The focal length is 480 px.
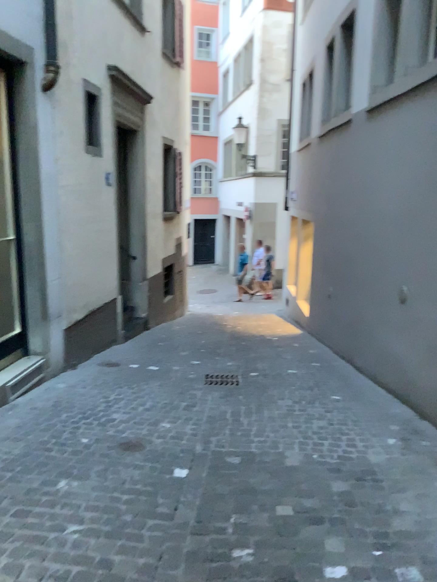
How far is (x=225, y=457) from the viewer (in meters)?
3.16

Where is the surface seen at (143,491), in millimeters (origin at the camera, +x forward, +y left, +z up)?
(2664, 410, -1144)

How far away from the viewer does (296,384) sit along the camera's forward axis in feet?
16.2

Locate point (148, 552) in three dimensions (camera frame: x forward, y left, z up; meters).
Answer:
(2.13, 0.31, -1.19)

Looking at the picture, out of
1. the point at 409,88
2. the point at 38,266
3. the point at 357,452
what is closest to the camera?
the point at 357,452

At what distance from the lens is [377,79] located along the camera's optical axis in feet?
15.5

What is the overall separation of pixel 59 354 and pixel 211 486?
8.65 feet

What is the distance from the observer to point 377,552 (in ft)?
7.03

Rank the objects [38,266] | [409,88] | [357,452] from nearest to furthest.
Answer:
[357,452]
[409,88]
[38,266]

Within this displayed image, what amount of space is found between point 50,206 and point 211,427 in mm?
2553

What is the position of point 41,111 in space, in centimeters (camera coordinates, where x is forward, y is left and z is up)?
(439, 161, 158)

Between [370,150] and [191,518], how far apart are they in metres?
4.01

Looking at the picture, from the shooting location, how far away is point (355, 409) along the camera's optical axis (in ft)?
13.6

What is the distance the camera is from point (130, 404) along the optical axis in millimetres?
4105

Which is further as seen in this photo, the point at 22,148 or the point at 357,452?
the point at 22,148

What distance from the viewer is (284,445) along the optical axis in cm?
337

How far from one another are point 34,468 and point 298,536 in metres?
1.57

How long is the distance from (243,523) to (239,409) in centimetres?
176

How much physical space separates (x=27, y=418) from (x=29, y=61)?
9.90ft

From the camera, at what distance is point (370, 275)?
16.4 feet

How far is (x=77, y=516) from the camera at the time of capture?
2371 millimetres

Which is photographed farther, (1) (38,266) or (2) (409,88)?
(1) (38,266)
